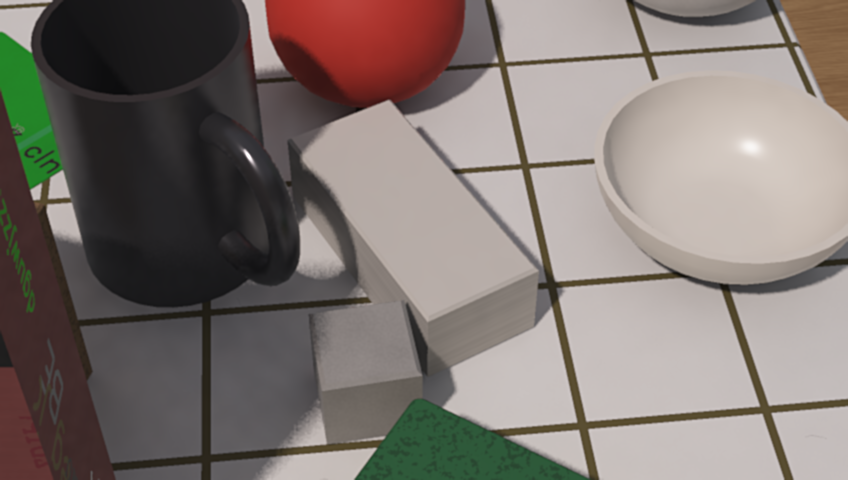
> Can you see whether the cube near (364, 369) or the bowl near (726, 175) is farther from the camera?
The bowl
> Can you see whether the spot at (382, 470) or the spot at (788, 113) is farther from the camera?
The spot at (788, 113)
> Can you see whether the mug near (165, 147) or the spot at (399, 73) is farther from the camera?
The spot at (399, 73)
